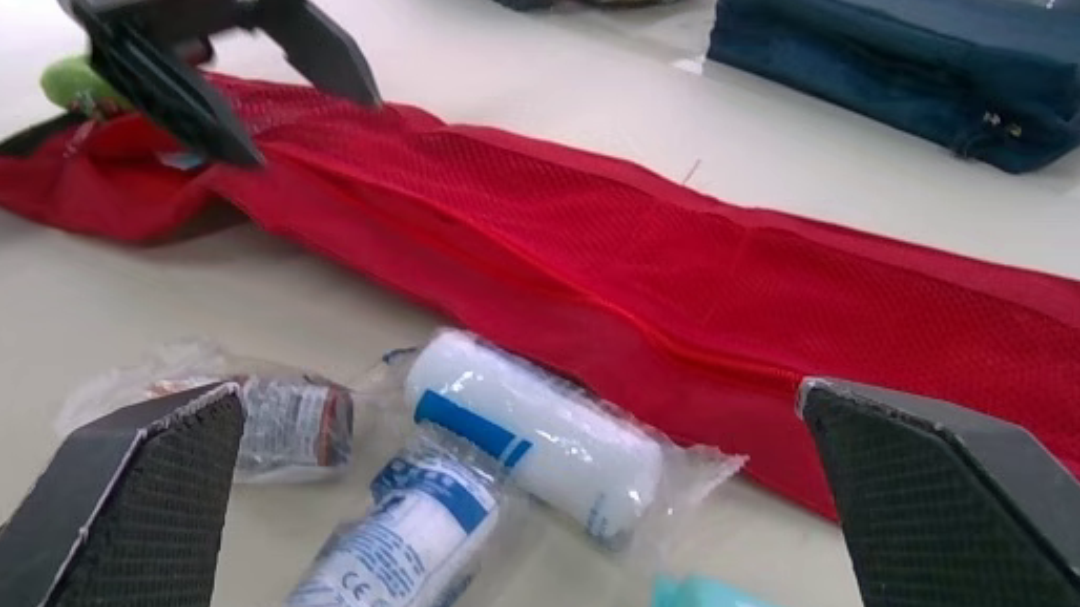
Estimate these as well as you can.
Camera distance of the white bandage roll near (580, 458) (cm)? 23.9 centimeters, roughly.
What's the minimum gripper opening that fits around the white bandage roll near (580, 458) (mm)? 33 millimeters, roughly.
